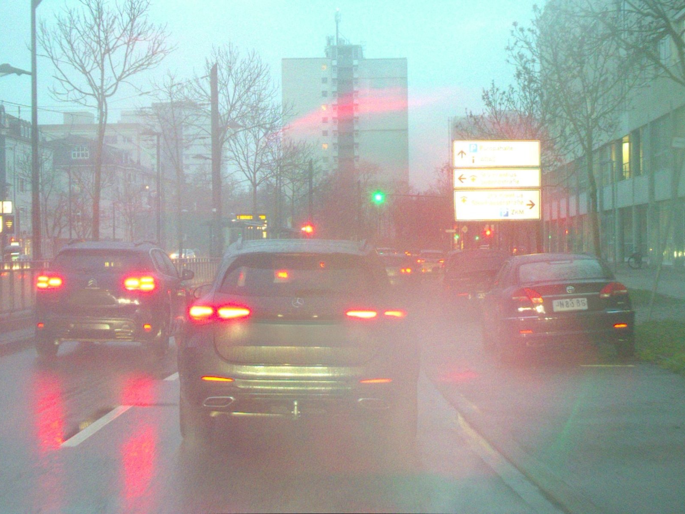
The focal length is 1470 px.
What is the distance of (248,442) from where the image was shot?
34.2ft

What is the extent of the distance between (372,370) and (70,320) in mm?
10162

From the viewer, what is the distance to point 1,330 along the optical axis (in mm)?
19655

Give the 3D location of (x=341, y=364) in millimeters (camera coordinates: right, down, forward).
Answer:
(-7, 761, 10440)

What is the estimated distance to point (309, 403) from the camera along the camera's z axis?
410 inches

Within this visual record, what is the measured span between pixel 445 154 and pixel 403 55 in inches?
132

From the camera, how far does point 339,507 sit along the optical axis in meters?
10.4

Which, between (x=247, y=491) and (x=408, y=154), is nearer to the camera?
(x=247, y=491)

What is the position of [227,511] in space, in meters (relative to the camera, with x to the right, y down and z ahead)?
(-0.81, 1.79, 10.37)

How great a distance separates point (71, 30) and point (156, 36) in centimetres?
193

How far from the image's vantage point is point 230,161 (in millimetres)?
10464

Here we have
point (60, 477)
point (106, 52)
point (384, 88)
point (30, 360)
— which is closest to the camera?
point (60, 477)

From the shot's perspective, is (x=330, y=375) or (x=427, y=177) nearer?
(x=330, y=375)

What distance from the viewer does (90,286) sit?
779 inches

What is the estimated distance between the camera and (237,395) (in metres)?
10.4

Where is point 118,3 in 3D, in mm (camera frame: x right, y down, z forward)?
(-5290, -5954, 34559)

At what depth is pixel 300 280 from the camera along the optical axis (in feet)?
34.3

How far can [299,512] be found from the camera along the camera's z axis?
10.4 metres

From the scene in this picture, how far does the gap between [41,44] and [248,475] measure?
24.5 meters

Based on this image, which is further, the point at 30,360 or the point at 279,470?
the point at 30,360

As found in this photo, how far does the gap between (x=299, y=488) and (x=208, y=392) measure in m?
0.94

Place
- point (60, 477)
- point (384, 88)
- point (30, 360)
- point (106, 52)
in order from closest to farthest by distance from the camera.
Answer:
point (60, 477) → point (30, 360) → point (106, 52) → point (384, 88)

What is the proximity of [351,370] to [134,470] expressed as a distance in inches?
66.1
